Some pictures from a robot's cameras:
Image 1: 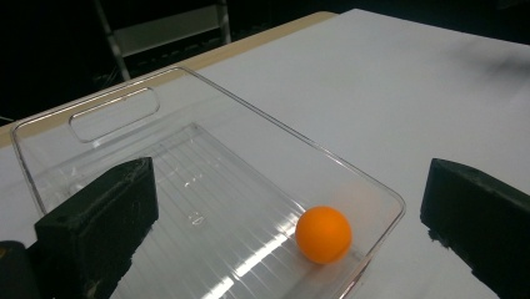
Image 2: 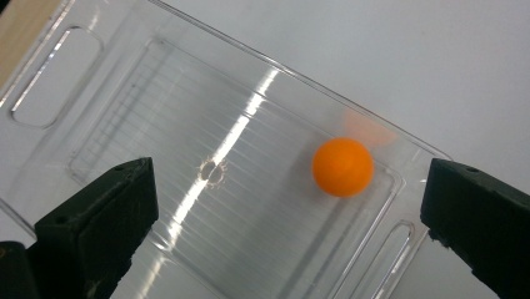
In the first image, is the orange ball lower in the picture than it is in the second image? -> yes
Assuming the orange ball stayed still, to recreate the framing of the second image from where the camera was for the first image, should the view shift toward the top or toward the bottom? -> toward the bottom
